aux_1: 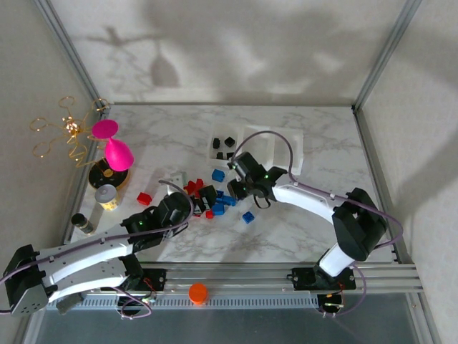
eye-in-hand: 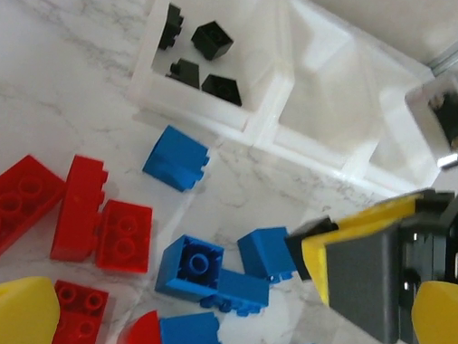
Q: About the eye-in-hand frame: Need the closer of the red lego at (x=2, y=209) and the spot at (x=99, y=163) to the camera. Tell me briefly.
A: The red lego at (x=2, y=209) is closer.
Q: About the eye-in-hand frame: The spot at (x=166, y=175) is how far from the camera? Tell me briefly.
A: Looks like 11.3 inches.
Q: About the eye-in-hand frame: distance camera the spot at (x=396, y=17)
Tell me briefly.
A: Maybe 26.8 inches.
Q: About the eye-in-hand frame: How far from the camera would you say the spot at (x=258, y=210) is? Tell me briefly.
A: It's 13.2 inches away.
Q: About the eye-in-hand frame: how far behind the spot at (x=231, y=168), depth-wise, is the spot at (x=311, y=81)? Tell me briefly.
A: 5.3 inches behind.
